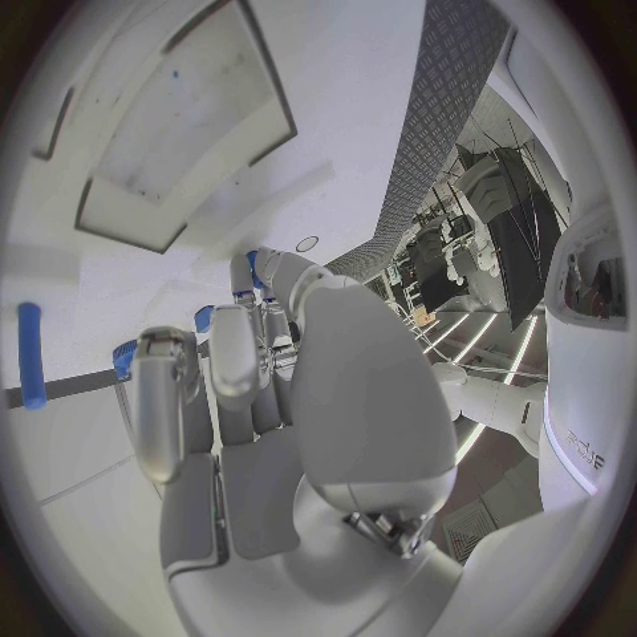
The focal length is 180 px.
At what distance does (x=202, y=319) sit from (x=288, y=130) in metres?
0.163

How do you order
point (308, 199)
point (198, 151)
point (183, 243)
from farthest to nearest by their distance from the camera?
point (308, 199)
point (183, 243)
point (198, 151)

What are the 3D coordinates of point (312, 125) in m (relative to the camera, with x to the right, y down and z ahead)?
(0.000, -0.070, 0.062)

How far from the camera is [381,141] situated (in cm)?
8.4

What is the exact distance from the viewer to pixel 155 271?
0.285 feet

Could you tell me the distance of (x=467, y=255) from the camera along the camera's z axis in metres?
1.674

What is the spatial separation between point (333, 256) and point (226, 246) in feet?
0.511

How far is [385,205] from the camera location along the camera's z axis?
0.169 m

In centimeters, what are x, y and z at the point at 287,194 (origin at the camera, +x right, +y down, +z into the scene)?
(-1.4, -5.8, 9.5)

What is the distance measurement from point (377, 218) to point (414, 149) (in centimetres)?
9.0

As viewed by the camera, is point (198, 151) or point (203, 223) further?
point (203, 223)

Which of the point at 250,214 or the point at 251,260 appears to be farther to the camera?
the point at 251,260

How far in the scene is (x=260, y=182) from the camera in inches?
3.08

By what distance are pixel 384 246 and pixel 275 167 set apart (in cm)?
29.9

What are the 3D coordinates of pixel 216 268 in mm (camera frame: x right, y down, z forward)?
(-72, -30, 122)

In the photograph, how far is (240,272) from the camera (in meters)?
0.119

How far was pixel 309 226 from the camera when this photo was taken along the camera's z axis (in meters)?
0.138

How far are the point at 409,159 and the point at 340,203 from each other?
0.218 feet

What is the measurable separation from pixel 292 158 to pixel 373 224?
0.156 m

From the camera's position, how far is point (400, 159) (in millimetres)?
108

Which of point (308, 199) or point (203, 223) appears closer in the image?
point (203, 223)

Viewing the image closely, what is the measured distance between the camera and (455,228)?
1.639m

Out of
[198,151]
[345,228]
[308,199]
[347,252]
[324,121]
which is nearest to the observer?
[198,151]
